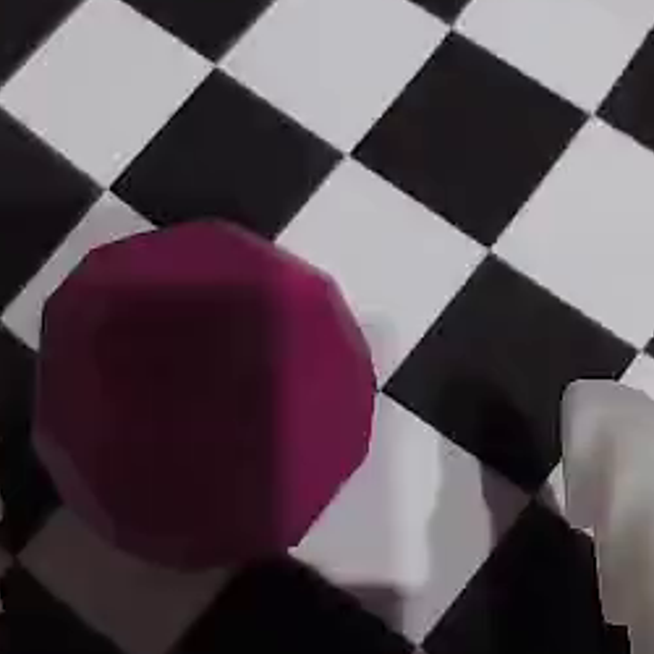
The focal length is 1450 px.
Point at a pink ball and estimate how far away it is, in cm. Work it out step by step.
Position in the image: (202, 414)
Opposite edges: (189, 567), (221, 223)
Size in the image = sqrt((221 - 189)^2 + (567 - 223)^2) = 345 px
Real size: about 3.3 cm
Distance from the camera = focal length * real size / size in the image = 1450 * 3.3 / 345 = 13.9 cm
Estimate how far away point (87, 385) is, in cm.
12.9
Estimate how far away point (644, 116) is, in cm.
16.7
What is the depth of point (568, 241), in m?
0.161
